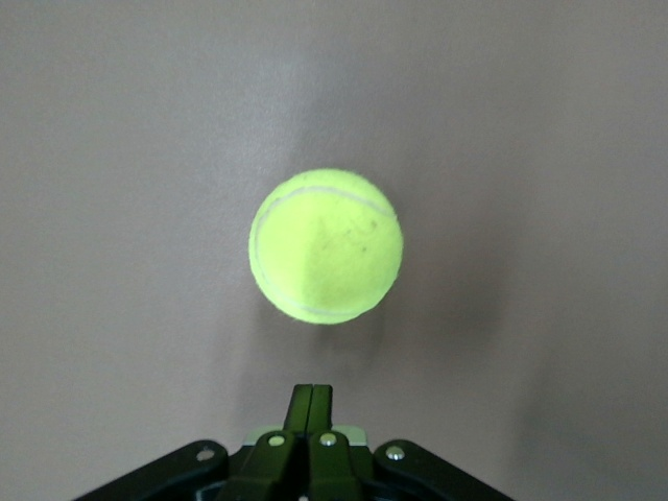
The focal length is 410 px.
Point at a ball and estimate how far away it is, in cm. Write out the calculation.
Position in the image: (326, 245)
Edge pixels: (270, 302), (380, 192)
Size in pixels = sqrt((380 - 270)^2 + (302 - 192)^2) = 156 px
Actual size ≈ 6.7 cm
Depth = focal length * actual size / size in pixels = 410 * 6.7 / 156 = 17.6 cm
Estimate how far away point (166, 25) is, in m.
0.185
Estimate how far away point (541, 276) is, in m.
0.203
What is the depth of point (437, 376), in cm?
20.8
